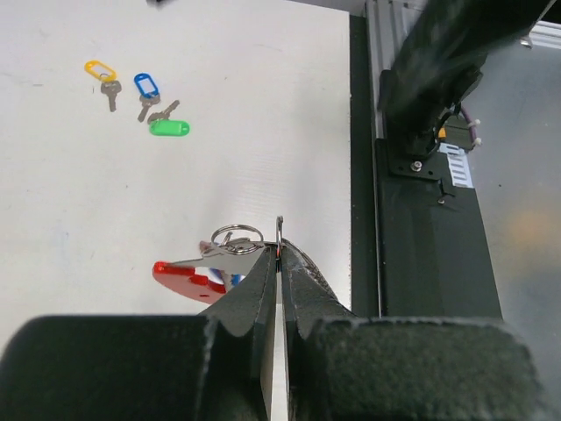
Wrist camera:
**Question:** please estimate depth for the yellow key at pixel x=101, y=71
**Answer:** 0.461 metres.

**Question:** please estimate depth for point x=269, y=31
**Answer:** 0.549 metres.

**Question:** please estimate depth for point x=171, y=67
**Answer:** 0.482 metres.

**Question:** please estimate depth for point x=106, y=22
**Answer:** 0.509 metres.

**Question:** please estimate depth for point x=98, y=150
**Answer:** 0.402 metres.

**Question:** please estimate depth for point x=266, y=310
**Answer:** 0.084 metres.

